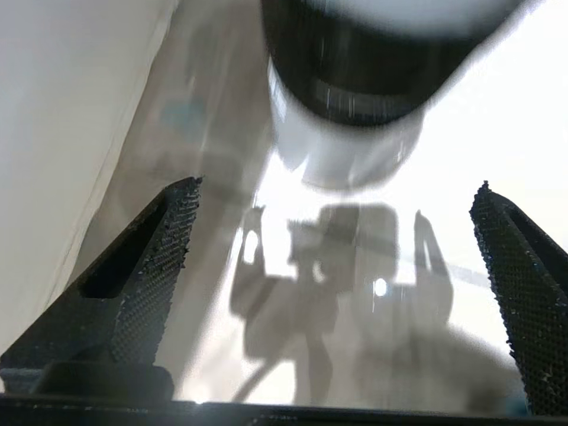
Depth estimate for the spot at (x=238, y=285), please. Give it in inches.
10.0 inches.
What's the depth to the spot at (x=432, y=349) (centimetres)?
24.3 centimetres.
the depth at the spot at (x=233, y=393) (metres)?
0.243 metres.
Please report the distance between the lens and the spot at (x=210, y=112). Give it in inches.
10.8 inches.
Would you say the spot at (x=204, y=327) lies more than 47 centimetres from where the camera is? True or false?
False.
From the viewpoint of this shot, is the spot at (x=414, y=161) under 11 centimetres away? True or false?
False.
